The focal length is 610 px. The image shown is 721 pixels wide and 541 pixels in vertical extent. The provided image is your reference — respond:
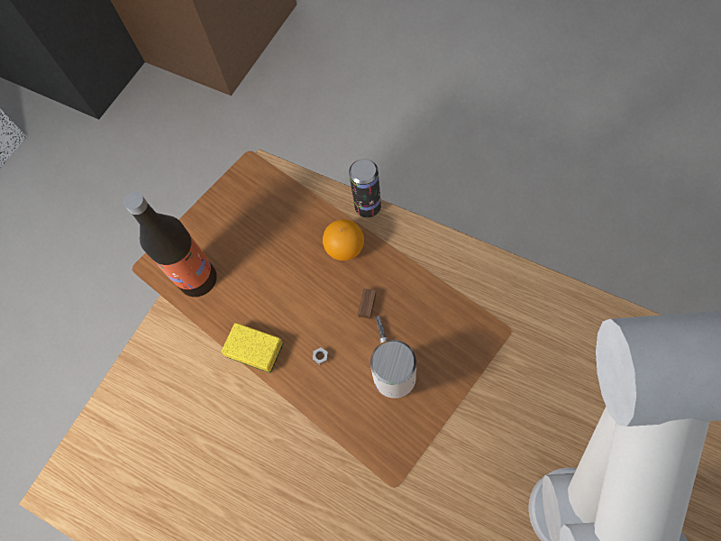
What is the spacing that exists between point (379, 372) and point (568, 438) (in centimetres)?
33.9

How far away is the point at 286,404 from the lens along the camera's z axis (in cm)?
107.2

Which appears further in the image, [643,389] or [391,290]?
[391,290]

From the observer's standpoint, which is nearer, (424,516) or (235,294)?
(424,516)

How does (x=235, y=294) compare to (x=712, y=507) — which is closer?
(x=712, y=507)

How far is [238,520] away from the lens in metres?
1.001

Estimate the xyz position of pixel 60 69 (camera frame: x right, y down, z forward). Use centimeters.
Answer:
(-96.7, -64.7, 196.9)

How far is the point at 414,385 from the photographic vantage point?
1059 mm

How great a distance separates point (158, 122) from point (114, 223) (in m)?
0.415

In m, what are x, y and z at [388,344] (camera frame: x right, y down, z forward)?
(0.046, 0.120, 0.986)

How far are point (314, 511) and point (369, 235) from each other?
51.0 centimetres

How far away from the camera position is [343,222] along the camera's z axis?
1.132 meters

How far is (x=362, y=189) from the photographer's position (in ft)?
3.636

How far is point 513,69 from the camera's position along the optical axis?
215.4cm

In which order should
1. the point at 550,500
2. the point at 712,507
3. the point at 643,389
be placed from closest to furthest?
the point at 643,389
the point at 550,500
the point at 712,507

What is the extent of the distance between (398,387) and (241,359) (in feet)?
0.947

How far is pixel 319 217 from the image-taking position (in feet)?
3.990

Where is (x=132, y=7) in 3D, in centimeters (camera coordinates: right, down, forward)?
(-75.1, -86.3, 200.3)

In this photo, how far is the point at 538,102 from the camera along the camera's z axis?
209.1 cm

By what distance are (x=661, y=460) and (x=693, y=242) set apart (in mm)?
1505

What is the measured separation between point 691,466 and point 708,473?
511 mm

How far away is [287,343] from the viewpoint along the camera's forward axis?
111.5cm

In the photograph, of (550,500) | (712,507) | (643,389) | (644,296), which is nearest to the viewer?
(643,389)
